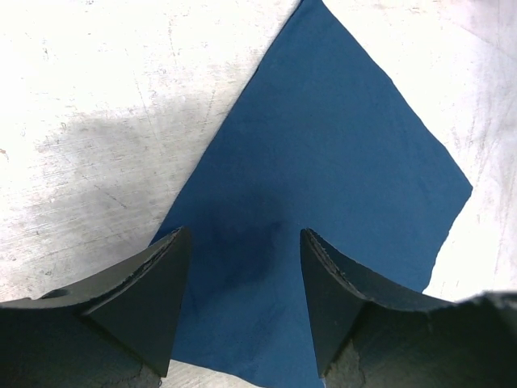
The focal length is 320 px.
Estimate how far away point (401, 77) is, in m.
0.21
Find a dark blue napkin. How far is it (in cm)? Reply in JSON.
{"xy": [321, 149], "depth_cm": 18.3}
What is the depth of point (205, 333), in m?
0.17
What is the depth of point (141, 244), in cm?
14.6
